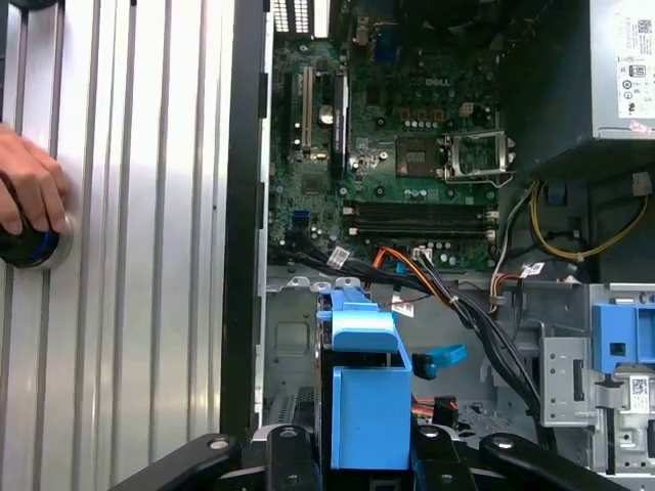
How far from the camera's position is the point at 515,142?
40.5 centimetres

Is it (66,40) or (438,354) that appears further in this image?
(66,40)

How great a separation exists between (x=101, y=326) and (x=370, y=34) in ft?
1.375

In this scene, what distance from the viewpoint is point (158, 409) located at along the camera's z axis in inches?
16.89

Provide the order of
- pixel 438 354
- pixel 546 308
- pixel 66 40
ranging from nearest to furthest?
pixel 438 354
pixel 546 308
pixel 66 40

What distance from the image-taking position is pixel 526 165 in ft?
1.256

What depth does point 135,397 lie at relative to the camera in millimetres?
428

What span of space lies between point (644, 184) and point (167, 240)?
1.516 ft

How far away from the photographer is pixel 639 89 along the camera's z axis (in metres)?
0.293

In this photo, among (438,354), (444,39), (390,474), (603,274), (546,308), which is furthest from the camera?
(603,274)

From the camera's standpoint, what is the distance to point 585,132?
0.978ft

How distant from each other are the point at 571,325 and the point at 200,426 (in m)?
0.365

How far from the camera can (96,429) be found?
42.7 cm

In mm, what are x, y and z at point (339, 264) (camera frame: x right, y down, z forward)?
(12, 12, 355)

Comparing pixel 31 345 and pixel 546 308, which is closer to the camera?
pixel 546 308

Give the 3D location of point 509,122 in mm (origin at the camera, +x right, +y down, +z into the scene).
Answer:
(191, -133, 418)

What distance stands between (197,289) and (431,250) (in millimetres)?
251

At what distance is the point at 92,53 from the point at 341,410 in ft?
1.666

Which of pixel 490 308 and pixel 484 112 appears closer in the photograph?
pixel 490 308

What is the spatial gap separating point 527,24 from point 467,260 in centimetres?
23.1

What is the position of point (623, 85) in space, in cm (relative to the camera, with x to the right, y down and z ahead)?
(21.8, -12.0, 29.3)

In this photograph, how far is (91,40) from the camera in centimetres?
45.2

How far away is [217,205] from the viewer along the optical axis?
0.445m
